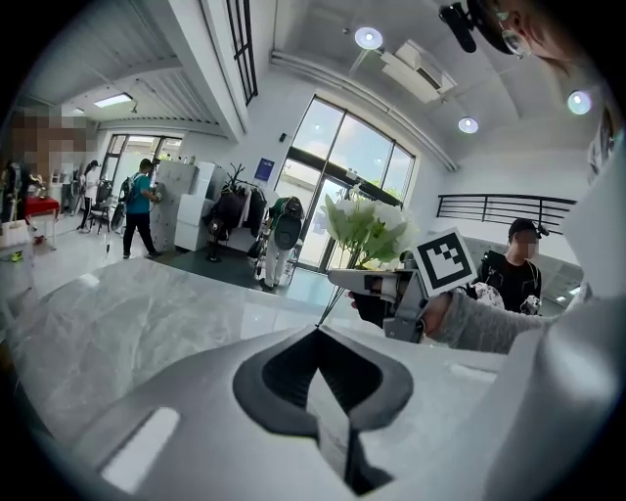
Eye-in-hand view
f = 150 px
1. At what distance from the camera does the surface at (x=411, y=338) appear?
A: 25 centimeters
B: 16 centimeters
B
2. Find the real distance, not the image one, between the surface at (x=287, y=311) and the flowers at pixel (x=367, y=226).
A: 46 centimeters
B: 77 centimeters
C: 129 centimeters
A
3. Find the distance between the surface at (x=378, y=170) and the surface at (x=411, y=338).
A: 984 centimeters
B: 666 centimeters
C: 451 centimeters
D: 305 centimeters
C
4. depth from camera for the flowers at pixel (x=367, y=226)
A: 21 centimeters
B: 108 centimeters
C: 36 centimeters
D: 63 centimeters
A
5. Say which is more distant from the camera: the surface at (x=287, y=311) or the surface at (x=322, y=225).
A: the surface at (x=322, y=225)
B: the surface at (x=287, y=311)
A
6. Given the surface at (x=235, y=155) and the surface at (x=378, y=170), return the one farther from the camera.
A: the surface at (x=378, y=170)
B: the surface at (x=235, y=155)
A
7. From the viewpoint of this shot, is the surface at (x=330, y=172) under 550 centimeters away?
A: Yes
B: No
A
